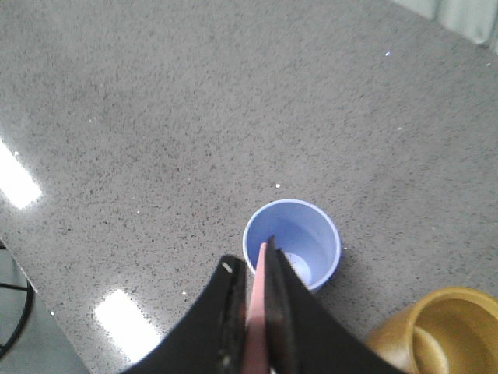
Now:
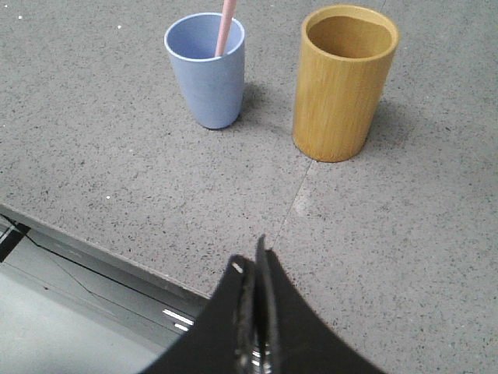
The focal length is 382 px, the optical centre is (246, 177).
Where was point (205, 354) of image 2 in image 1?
on the gripper
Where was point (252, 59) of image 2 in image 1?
[350, 207]
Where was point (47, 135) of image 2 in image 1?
[112, 238]
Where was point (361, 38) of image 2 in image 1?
[486, 327]
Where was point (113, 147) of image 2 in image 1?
[168, 281]
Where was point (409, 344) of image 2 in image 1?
out of view
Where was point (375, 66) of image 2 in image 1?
out of view
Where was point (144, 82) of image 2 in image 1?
[224, 198]
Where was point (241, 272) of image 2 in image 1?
on the gripper
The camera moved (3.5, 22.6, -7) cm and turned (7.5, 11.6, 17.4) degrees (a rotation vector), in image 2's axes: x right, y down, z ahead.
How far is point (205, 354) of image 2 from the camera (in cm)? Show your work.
In image 1: it moves with the camera, so can't triangulate
Depth ≈ 6.6 cm
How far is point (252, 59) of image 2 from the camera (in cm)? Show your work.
In image 1: (350, 207)
Lens distortion: small
Corrected for the turn = (350, 207) rotated by (-7.5, -11.6, -17.4) degrees = (284, 235)
Shift in y = 235 - 59 = 176 px
Pixels from centre = 235 - 177 = 58 px
Depth = (focal length · move down - pixels from centre · move ahead) / shift = (382 · 22.6 - 58 · (-7)) / 176 = (8633.2 - (-406)) / 176 = 9039.2 / 176 = 51.4 cm
